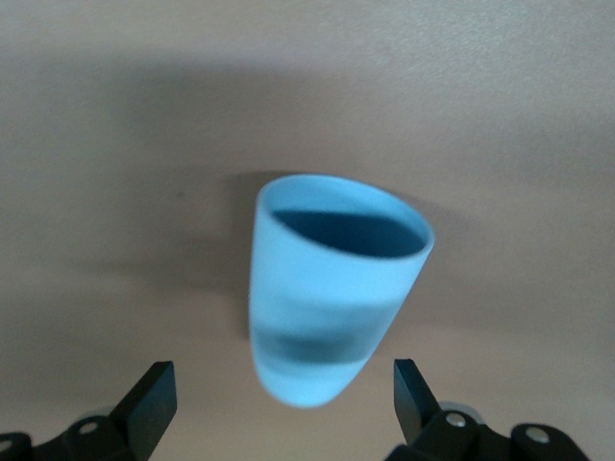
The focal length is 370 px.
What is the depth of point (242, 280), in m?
0.226
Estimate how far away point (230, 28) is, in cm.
16.8
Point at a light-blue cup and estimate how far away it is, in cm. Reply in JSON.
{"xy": [328, 312], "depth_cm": 16.4}
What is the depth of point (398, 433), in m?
0.282
